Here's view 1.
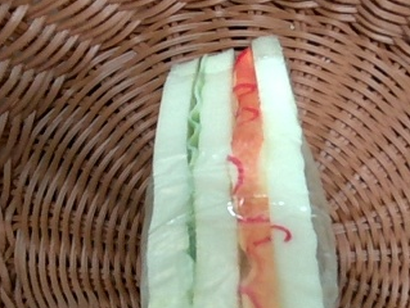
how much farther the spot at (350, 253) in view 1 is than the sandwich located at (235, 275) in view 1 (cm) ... 8.5
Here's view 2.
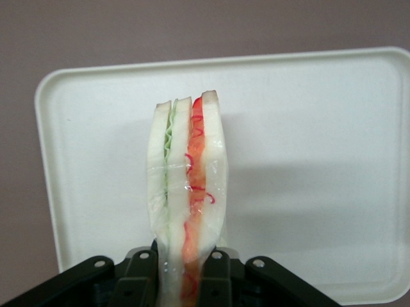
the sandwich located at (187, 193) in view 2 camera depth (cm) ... 13.0
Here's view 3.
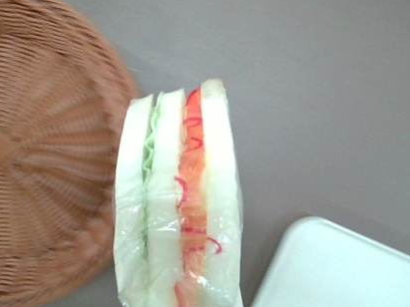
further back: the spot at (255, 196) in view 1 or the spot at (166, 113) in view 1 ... spot at (166, 113) in view 1
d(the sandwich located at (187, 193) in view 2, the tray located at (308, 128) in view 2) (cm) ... 17.8
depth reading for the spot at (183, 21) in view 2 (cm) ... 24.6
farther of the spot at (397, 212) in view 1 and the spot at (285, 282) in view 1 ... spot at (397, 212) in view 1
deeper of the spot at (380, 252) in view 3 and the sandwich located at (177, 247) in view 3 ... spot at (380, 252) in view 3
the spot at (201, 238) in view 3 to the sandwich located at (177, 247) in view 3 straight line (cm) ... 0.9
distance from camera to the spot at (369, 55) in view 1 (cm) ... 20.9
